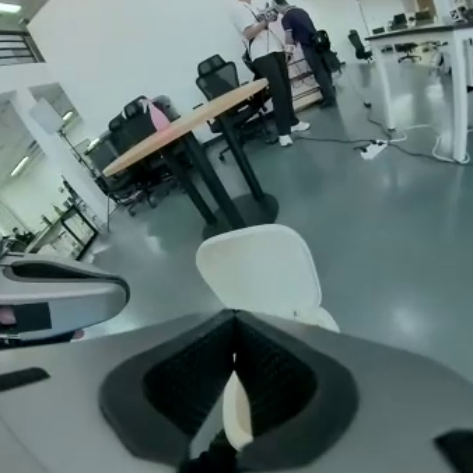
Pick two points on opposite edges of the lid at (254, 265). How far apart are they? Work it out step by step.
Physical size ≈ 20.8 cm
Endpoints: (196, 253), (319, 280)
Size in the image = √((319 − 196)² + (280 − 253)²) = 126 px
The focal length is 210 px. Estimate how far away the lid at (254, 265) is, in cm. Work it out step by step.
Depth = focal length × physical size / size in the image = 210 × 20.8 / 126 = 34.7 cm
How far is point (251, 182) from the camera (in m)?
1.415
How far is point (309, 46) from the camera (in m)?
2.034
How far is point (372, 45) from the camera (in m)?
1.073
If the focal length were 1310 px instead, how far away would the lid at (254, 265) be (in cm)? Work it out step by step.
Depth = focal length × physical size / size in the image = 1310 × 20.8 / 126 = 216.3 cm
